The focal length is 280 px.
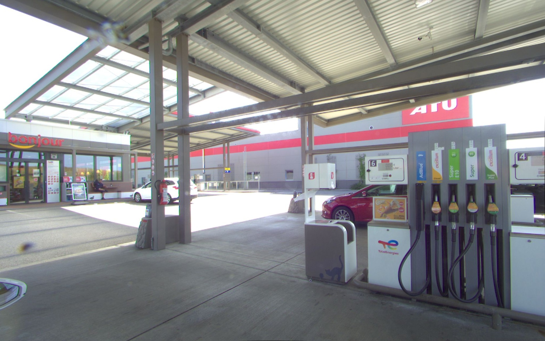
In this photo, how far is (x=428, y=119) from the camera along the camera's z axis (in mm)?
26707

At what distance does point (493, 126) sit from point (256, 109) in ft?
9.93

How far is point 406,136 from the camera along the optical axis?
27.8 metres

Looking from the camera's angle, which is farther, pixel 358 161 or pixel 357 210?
pixel 358 161

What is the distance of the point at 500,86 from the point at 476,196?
1402 millimetres

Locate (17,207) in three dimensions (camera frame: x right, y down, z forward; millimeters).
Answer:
(-12457, 1480, 13612)

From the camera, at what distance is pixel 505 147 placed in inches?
114

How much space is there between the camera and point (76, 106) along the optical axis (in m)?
14.9

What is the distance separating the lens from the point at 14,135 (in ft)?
44.6

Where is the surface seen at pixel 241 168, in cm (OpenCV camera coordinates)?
(-433, -96, 3919)

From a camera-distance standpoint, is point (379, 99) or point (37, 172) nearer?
point (379, 99)

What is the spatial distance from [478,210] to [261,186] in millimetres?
34609

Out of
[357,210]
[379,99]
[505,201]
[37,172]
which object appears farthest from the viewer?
[37,172]

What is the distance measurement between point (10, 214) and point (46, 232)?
5561 mm

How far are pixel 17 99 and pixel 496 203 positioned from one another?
1888 cm

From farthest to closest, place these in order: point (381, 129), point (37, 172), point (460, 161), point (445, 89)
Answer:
point (381, 129)
point (37, 172)
point (445, 89)
point (460, 161)

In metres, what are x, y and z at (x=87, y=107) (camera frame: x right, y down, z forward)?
(-11.96, -4.22, 17.95)

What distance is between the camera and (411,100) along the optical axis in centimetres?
392

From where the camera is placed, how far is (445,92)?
11.9 ft

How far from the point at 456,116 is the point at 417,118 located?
10.5 feet

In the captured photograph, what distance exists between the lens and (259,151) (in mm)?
37563

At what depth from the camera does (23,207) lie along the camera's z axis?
13543 mm

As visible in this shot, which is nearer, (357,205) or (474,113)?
(357,205)
